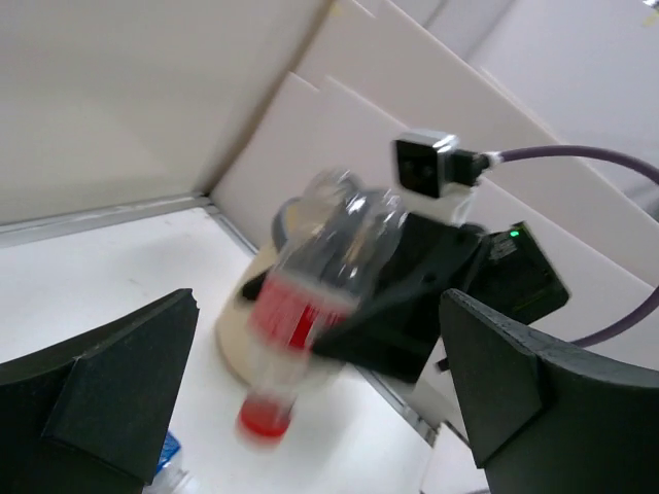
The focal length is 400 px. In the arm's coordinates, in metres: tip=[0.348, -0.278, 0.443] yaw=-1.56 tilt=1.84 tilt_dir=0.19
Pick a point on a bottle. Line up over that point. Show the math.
Bottle: pixel (331, 261)
Going straight down, the gripper lands: below the picture
Offset right in the picture ~ 0.014 m
Offset up in the picture ~ 0.047 m
Picture right, in the arm's axes = (cos(yaw), sin(yaw)) = (cos(-1.56), sin(-1.56)) = (0.011, -1.000)
Picture up, in the arm's axes = (-sin(yaw), cos(yaw)) = (1.000, 0.011)
Move = offset right * picture right + offset up * picture up = 0.014 * (0.011, -1.000) + 0.047 * (1.000, 0.011) = (0.047, -0.013) m
Goal = tip + move = (0.348, -0.278) + (0.047, -0.013) = (0.395, -0.291) m
Distance to move = sqrt(0.047**2 + (-0.013)**2) = 0.049 m
Lined up to begin with (within 0.02 m)? 0.049 >= 0.02, so no
